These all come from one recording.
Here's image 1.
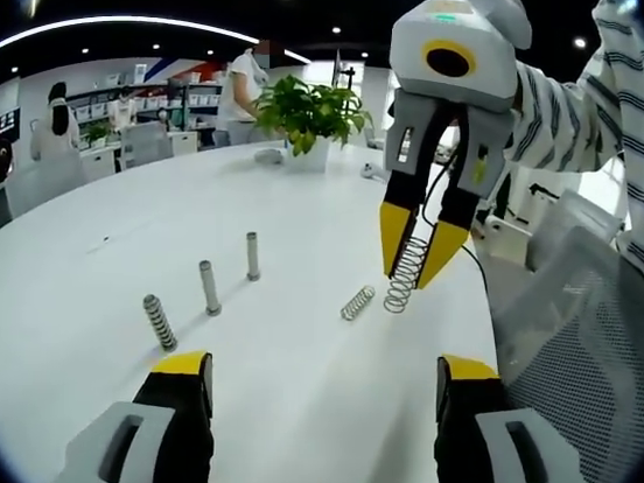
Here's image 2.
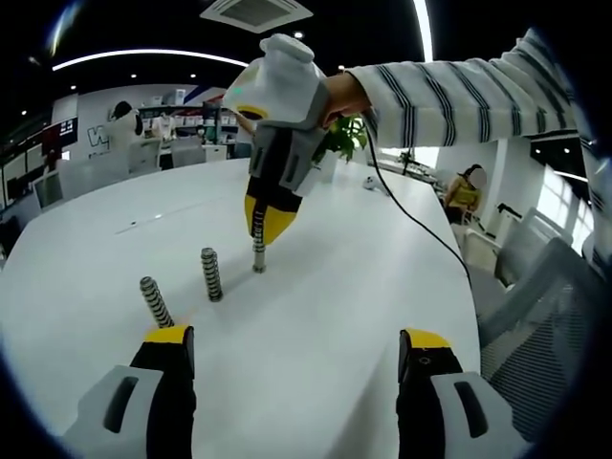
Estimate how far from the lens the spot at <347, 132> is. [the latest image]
66.1 centimeters
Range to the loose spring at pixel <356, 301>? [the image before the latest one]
25.8 centimeters
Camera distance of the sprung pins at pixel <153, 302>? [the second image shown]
12.4 centimeters
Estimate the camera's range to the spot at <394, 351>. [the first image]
20.8 centimeters
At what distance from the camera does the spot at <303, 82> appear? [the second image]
12.3 centimeters
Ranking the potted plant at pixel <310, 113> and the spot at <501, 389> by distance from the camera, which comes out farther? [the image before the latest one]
the potted plant at pixel <310, 113>
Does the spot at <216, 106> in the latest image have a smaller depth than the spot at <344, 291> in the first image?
nope
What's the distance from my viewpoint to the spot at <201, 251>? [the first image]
32.3 centimeters
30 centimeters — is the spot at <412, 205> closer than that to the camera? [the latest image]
nope
